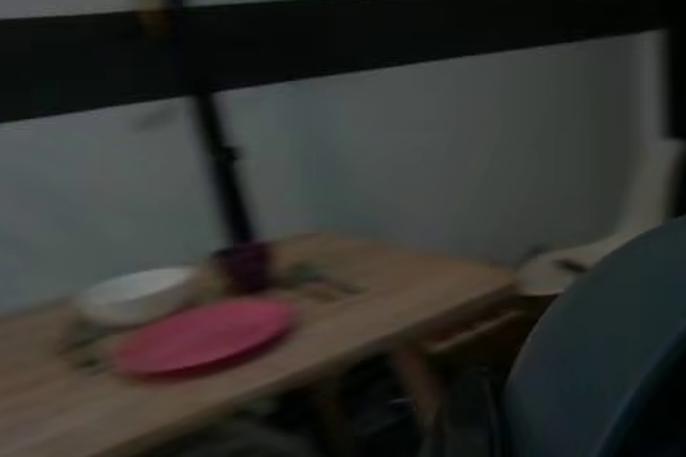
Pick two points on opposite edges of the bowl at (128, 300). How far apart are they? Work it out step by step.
Real size: about 16.4 cm
Opposite edges: (82, 312), (194, 284)
Apparent size = sqrt((194 - 82)^2 + (312 - 284)^2) = 115 px
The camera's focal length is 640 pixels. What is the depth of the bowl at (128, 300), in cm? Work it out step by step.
Depth = focal length * real size / apparent size = 640 * 16.4 / 115 = 91.3 cm
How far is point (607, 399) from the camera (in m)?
0.07
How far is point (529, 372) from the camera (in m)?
0.09
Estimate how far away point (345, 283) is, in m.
0.91
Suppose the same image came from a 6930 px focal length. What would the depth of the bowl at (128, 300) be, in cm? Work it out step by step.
Depth = focal length * real size / apparent size = 6930 * 16.4 / 115 = 988.3 cm
